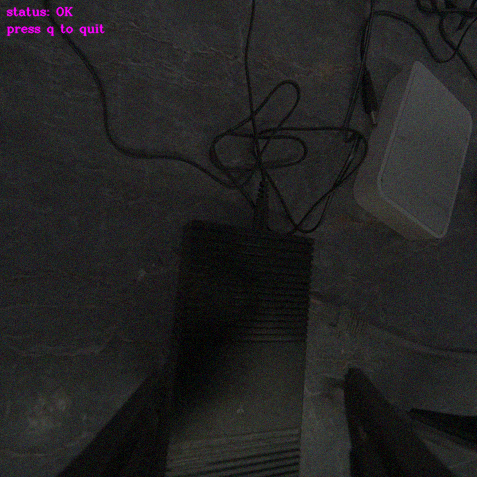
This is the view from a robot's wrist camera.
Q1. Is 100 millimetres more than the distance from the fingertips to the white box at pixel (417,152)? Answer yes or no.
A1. No

